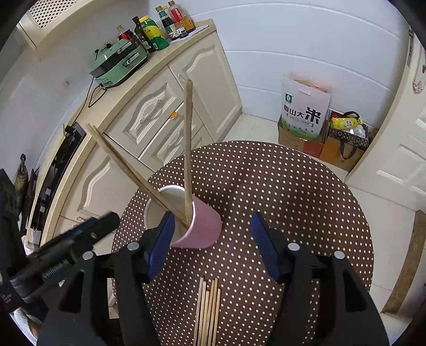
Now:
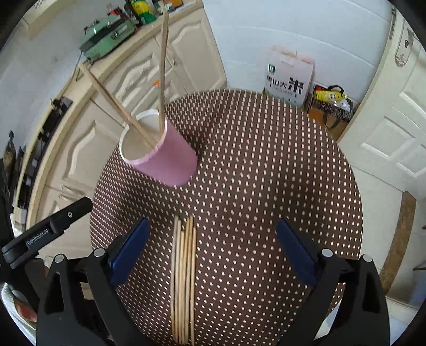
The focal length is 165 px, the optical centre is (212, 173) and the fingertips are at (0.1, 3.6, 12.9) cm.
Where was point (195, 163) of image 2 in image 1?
[220, 227]
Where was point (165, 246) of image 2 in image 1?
[191, 296]
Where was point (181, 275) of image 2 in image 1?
[204, 326]
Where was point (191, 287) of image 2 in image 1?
[213, 334]
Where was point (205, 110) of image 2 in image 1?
[229, 168]
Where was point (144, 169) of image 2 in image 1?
[174, 245]
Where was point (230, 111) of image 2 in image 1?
[254, 169]
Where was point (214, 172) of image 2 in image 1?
[239, 236]
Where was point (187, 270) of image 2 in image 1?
[210, 322]
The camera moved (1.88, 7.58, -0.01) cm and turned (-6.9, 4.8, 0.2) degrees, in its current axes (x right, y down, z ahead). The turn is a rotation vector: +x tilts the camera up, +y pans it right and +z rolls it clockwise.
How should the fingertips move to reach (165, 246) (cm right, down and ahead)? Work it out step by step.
Match in image 1: (191, 296)
Lens distortion: too large to triangulate
Estimated depth: about 24.4 cm
Right of the camera: about -7.8 cm
Down from the camera: about 11.9 cm
Offset = (right, down, depth) - fingertips = (-7.8, 11.9, 24.4) - (0.1, 3.6, 12.9) = (-7.9, 8.3, 11.5) cm
Would the fingertips close on that exact spot? no
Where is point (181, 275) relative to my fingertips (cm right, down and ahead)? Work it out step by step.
Match in image 1: (204, 326)
Lens distortion: too large to triangulate
Estimated depth: about 21.8 cm
Right of the camera: about -4.9 cm
Down from the camera: about 16.0 cm
Offset = (right, down, depth) - fingertips = (-4.9, 16.0, 21.8) - (0.1, 3.6, 12.9) = (-5.0, 12.4, 8.9) cm
Would the fingertips close on that exact spot? no
